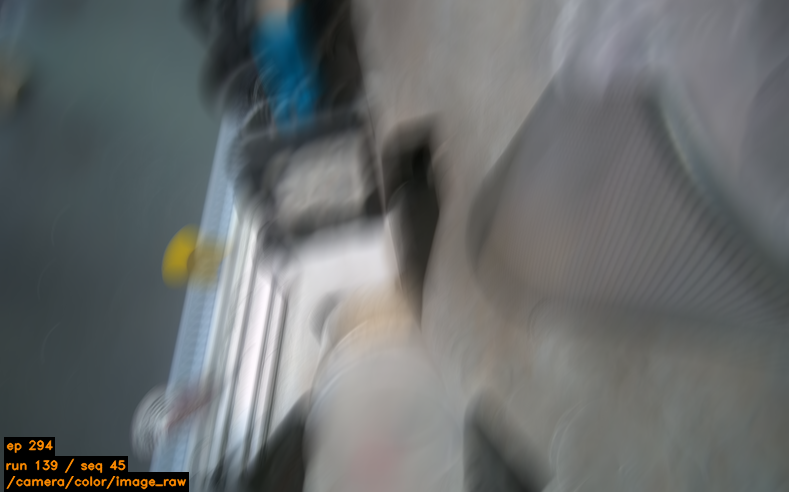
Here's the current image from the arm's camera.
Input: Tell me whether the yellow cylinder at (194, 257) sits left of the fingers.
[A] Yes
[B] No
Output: A
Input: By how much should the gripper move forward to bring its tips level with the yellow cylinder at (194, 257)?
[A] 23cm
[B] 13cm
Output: A
